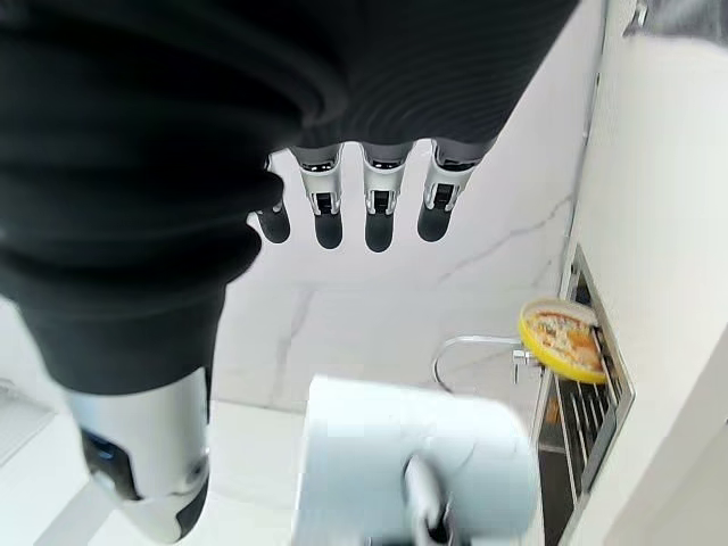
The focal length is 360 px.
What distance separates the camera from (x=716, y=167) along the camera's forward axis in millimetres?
314

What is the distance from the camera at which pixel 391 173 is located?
161 millimetres

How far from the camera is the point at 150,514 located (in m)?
0.07

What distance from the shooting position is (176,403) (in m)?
0.06

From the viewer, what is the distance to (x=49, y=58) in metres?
0.03

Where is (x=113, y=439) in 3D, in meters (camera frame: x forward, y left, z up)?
(0.061, 0.039, -0.025)

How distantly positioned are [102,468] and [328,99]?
0.252 ft

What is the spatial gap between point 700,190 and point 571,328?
378 millimetres

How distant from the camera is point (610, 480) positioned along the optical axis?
48.9cm

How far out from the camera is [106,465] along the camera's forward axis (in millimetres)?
64

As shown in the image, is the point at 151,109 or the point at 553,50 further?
the point at 553,50

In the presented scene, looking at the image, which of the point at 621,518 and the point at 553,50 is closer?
the point at 621,518

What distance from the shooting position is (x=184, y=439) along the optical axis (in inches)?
2.71

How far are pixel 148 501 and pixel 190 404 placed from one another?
2.2cm

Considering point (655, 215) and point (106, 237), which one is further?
point (655, 215)

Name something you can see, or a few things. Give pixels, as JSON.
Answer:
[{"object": "mug", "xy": [355, 449]}]

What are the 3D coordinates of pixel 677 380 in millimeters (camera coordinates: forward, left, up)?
(365, -339, -90)

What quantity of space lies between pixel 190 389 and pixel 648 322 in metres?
0.52
